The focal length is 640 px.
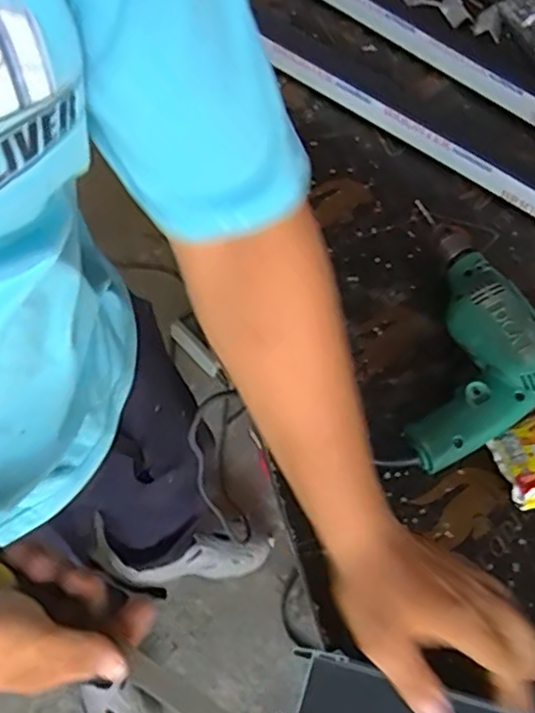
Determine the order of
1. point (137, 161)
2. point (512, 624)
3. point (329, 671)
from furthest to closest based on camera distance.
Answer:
1. point (329, 671)
2. point (512, 624)
3. point (137, 161)

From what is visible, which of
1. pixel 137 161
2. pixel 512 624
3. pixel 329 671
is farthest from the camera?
pixel 329 671

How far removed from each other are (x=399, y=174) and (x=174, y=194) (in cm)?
43.4

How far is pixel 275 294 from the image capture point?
34.8 centimetres

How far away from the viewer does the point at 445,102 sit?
30.23 inches

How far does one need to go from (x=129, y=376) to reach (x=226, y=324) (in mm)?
244

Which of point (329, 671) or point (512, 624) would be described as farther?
point (329, 671)

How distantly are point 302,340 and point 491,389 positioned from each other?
232mm

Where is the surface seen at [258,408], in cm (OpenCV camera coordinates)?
(-0.3, 3.1, 37.7)

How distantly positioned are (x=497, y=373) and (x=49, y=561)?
0.360 meters

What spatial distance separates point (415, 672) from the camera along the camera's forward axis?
1.182ft

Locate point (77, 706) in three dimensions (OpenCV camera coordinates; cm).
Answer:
(-31.5, 59.9, 111.9)

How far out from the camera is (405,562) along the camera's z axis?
36.8cm

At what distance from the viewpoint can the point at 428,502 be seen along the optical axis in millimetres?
506

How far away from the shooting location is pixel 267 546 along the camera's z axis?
48.70 inches

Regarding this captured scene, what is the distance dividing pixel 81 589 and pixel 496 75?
0.665 m

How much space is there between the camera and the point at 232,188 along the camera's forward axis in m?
0.321

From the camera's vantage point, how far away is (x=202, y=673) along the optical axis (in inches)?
45.17

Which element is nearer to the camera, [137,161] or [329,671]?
[137,161]

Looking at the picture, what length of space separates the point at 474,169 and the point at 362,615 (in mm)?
483

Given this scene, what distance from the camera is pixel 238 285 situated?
35.2 centimetres

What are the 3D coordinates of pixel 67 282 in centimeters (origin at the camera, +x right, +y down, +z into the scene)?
(-11.0, -4.1, 38.5)
